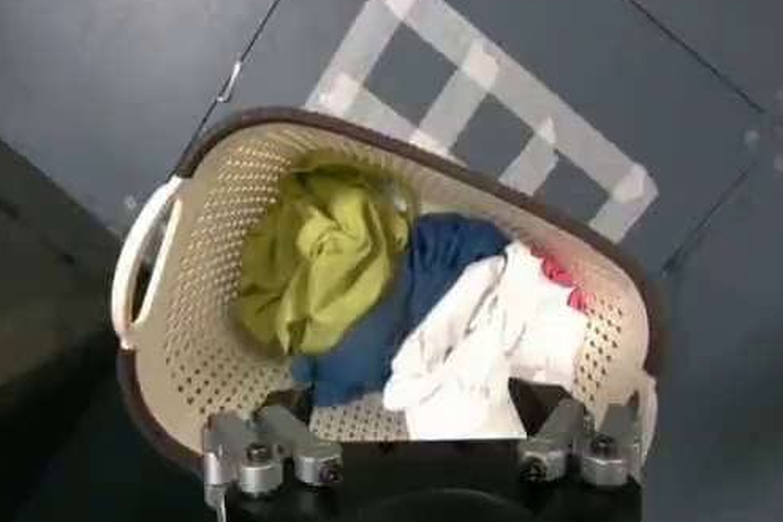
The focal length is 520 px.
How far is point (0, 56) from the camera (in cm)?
57.4
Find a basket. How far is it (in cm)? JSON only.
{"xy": [195, 369], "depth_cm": 49.2}
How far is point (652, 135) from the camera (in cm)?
58.1
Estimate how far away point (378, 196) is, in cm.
54.5
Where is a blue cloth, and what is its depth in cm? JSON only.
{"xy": [451, 239], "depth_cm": 56.1}
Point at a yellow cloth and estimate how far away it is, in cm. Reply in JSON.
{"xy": [325, 242], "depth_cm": 48.7}
